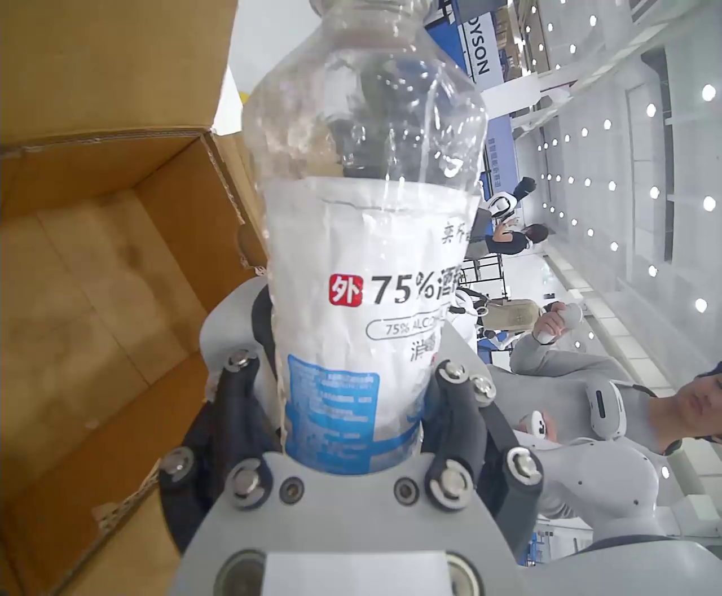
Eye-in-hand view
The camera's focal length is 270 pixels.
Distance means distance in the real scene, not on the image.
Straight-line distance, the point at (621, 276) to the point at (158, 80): 266 in.
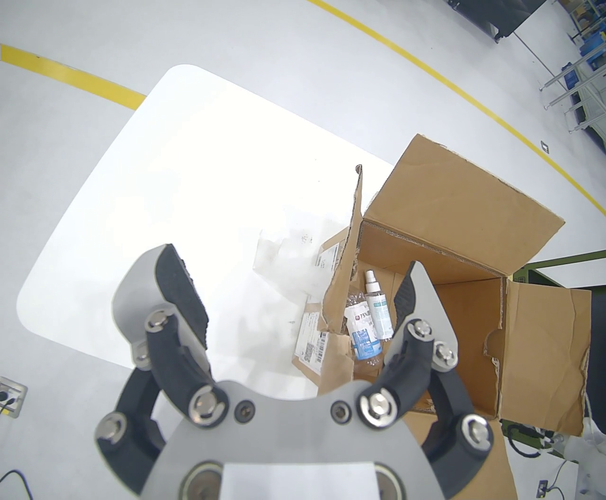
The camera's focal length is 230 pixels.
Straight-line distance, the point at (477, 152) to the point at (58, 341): 100 in.
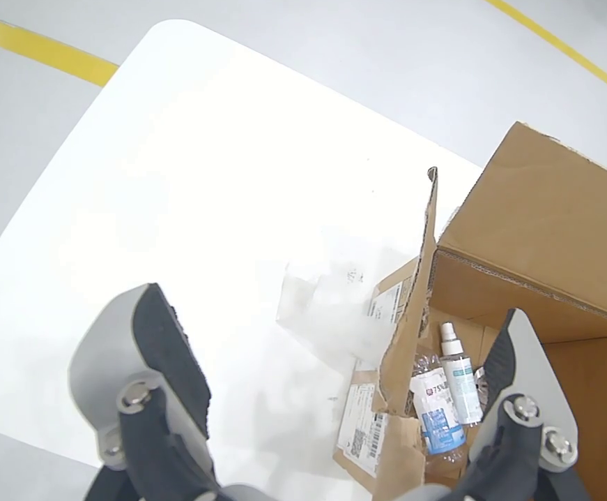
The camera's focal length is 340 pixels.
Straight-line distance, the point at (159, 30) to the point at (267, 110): 8 in.
